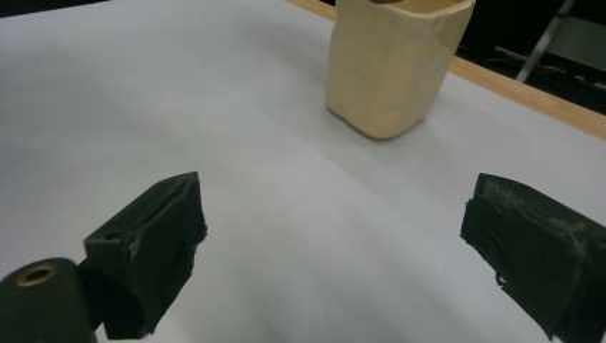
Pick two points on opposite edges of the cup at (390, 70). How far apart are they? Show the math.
Real size ≈ 9.9 cm
Opposite edges: (328, 70), (448, 70)
Size in pixels = 448 - 328 = 120 px
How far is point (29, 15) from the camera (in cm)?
41.6
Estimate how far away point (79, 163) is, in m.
0.239
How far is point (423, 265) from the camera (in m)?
0.198
